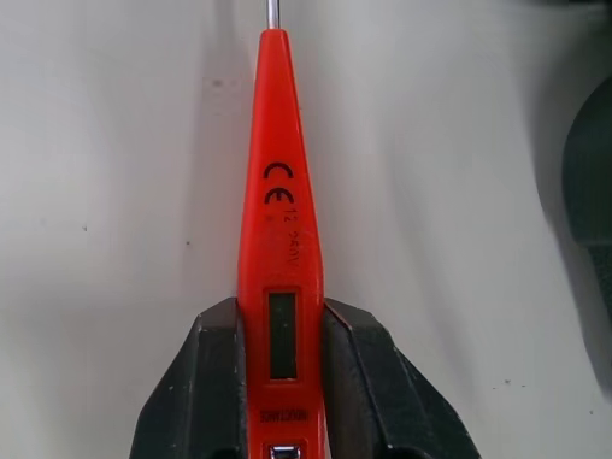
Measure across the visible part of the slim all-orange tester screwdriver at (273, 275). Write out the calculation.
Actual span ≈ 1.6 cm
Opposite edges: (237, 276), (321, 275)
Span in pixels = sqrt((321 - 237)^2 + (276 - 275)^2) = 84 px
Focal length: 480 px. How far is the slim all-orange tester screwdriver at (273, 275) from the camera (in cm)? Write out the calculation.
Distance = focal length * actual span / span in pixels = 480 * 1.6 / 84 = 9.1 cm
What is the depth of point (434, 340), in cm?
10.5
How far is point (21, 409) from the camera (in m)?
0.101
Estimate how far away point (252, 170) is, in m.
0.091
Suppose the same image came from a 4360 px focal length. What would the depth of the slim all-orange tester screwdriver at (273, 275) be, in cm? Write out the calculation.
Distance = focal length * actual span / span in pixels = 4360 * 1.6 / 84 = 83.0 cm
